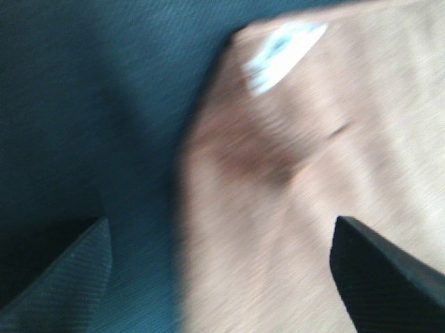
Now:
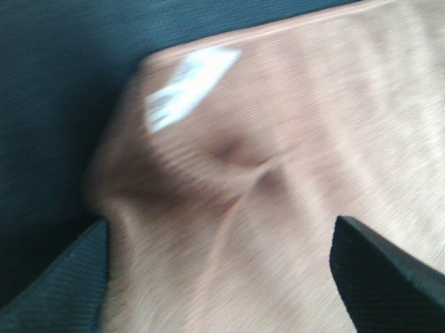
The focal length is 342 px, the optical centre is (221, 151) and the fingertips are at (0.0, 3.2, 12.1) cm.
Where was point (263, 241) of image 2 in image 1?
[320, 209]
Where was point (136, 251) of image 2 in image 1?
[210, 210]
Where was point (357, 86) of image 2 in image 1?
[406, 72]
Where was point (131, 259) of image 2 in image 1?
[205, 216]
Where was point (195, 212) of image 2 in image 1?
[265, 178]
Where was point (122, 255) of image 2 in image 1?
[198, 214]
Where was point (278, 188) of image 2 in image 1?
[336, 161]
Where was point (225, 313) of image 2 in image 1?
[286, 270]
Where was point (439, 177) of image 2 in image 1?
out of view
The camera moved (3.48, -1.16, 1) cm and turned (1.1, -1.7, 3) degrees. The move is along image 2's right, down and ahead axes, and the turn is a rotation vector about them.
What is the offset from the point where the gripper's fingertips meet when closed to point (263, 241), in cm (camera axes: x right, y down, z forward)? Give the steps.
Same point in image 1: (320, 209)
Lens distortion: small
Without the rotation = (320, 209) rotated by (-1.1, 1.7, -3) degrees = (335, 211)
Disparity in x = 335 - 263 = 72 px
Pixels from centre = 335 - 221 = 114 px
Depth = (focal length * move right - pixels from centre * move ahead) / disparity = (342 * 3.48 - 114 * 1) / 72 = (1190.16 - 114) / 72 = 1076.16 / 72 = 14.9 cm
Right of the camera = (x - centre x) * depth / focal length = (263 - 221) * 14.9 / 342 = 1.8 cm
Down from the camera = (y - centre y) * depth / focal length = (241 - 151) * 14.9 / 342 = 3.9 cm
From the fingertips = (right, down, depth) - fingertips = (1.8, 3.9, 14.9) - (0.0, 3.2, 12.1) = (1.8, 0.7, 2.8) cm
Between the fingers? no
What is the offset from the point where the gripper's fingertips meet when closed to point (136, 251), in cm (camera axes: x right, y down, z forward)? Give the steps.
Same point in image 1: (210, 210)
Lens distortion: small
Without the rotation = (210, 210) rotated by (-1.1, 1.7, -3) degrees = (223, 217)
Disparity in x = 223 - 136 = 87 px
Pixels from centre = 223 - 221 = 2 px
Depth = (focal length * move right - pixels from centre * move ahead) / disparity = (342 * 3.48 - 2 * 1) / 87 = (1190.16 - 2) / 87 = 1188.16 / 87 = 13.7 cm
Right of the camera = (x - centre x) * depth / focal length = (136 - 221) * 13.7 / 342 = -3.4 cm
Down from the camera = (y - centre y) * depth / focal length = (251 - 151) * 13.7 / 342 = 4.0 cm
From the fingertips = (right, down, depth) - fingertips = (-3.4, 4.0, 13.7) - (0.0, 3.2, 12.1) = (-3.4, 0.8, 1.6) cm
Between the fingers? maybe
